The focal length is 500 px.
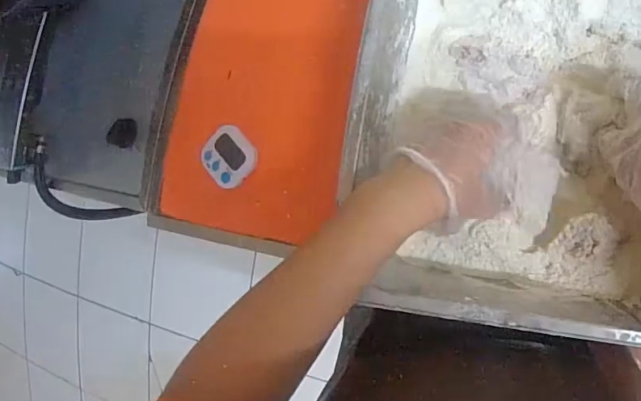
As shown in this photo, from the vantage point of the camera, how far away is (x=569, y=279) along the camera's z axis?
436 mm

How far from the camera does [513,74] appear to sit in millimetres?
456

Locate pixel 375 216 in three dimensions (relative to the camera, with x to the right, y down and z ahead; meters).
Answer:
(0.039, 0.011, 0.351)

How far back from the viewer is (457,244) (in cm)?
47.4

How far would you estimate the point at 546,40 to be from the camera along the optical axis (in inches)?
17.51

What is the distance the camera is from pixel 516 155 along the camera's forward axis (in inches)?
16.40

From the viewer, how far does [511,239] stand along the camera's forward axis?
448 millimetres

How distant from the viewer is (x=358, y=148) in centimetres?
40.8

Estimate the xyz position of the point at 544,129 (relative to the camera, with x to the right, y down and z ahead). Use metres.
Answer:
(0.202, -0.071, 0.427)

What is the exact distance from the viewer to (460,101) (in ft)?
1.384

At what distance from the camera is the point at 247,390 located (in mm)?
317

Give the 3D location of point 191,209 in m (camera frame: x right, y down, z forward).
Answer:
(-0.169, 0.007, 0.633)
